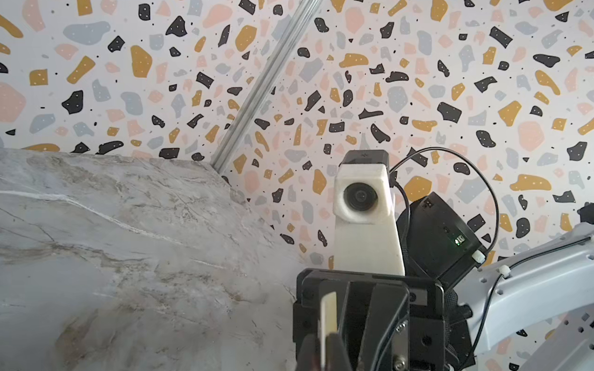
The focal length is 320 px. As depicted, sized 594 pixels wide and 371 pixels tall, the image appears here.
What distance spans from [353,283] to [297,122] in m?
0.699

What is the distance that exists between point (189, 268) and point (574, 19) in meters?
0.889

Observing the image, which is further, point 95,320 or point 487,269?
point 95,320

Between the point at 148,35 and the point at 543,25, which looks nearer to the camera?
the point at 148,35

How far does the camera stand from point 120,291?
1.391 ft

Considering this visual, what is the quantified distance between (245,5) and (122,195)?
44.7 centimetres

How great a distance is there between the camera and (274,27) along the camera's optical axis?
2.649 feet

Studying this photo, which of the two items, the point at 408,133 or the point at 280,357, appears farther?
the point at 408,133

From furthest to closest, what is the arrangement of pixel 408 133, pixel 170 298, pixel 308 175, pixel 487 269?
pixel 308 175
pixel 408 133
pixel 170 298
pixel 487 269

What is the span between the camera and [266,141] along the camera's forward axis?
90.9 centimetres

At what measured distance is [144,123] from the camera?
0.694 meters

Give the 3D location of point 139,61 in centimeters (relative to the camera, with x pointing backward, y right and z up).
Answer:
(-60.5, -28.9, 21.6)

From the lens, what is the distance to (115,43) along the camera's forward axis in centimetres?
55.6

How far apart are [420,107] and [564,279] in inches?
20.91

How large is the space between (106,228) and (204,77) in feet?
1.255

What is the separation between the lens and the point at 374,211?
8.11 inches

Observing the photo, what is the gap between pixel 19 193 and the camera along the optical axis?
45.6cm

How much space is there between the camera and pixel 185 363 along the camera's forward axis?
1.298 ft

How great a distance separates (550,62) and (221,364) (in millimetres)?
822

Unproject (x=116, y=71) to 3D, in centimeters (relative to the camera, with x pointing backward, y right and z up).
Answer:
(-58.6, -31.9, 19.0)

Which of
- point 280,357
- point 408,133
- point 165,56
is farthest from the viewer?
point 408,133

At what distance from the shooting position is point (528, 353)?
2.145ft

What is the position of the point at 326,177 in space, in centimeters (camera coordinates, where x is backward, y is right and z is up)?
(-84.0, 8.0, 1.9)
